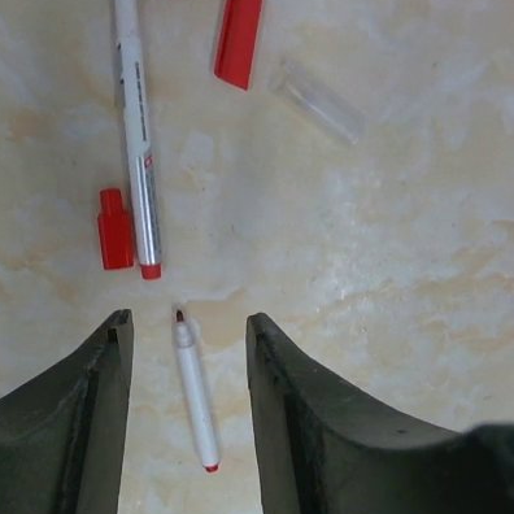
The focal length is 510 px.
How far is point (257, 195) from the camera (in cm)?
22.6
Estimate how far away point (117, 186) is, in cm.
22.0
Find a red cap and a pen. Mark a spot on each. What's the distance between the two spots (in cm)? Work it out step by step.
Red cap: pixel (243, 7), depth ≈ 19.6 cm
Pen: pixel (183, 338), depth ≈ 23.5 cm
Offset in the image plane ≈ 13.7 cm
Depth offset = 23.5 - 19.6 = 3.9 cm
Distance = √(offset in the image plane² + depth offset²) = √(13.7² + 3.9²) = 14.2 cm
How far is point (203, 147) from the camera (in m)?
0.218
